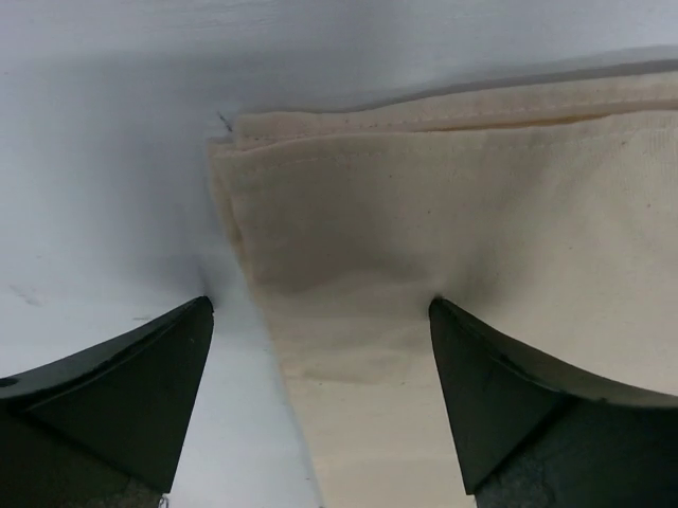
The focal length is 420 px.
Of point (362, 385) and point (75, 295), the one with the larger depth is point (362, 385).
Of point (135, 227) and point (582, 447), the one with the larger depth is point (135, 227).
The estimated depth of point (550, 138) from the camera is 107 millimeters.
The distance from the camera to point (327, 151) is 111 millimeters.
